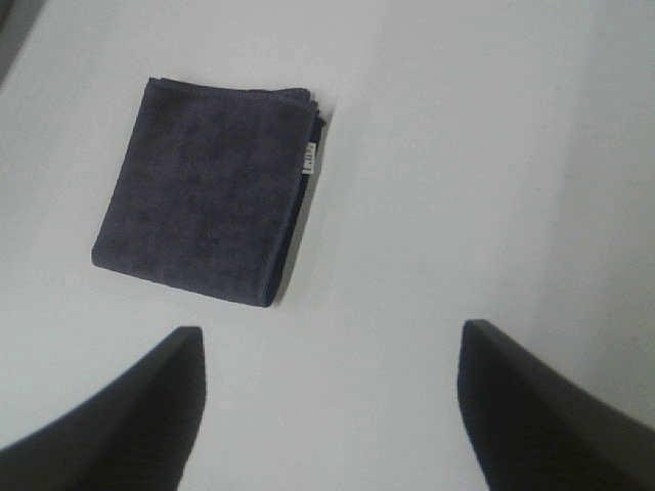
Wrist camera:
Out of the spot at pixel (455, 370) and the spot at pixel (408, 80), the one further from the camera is the spot at pixel (408, 80).
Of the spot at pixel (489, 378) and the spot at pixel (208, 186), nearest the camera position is the spot at pixel (489, 378).
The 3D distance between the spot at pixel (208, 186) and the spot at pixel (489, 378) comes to 32.3 centimetres.
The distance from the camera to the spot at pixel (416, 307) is 34.5 centimetres.
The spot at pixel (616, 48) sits 36.6 centimetres from the camera.
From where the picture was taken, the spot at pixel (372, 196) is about 37.4 centimetres away.
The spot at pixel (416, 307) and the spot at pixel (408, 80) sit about 17.4 centimetres from each other.
